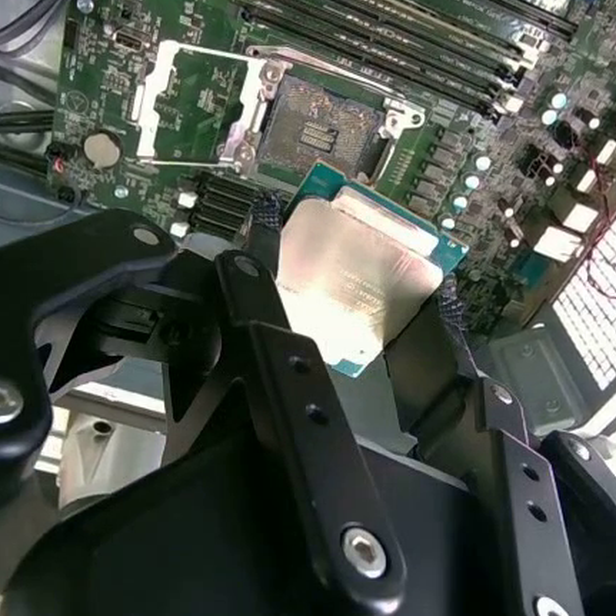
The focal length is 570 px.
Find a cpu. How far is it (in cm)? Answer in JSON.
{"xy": [362, 273], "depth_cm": 14.1}
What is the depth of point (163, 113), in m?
0.32
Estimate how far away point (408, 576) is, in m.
0.07
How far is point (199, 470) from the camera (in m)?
0.07
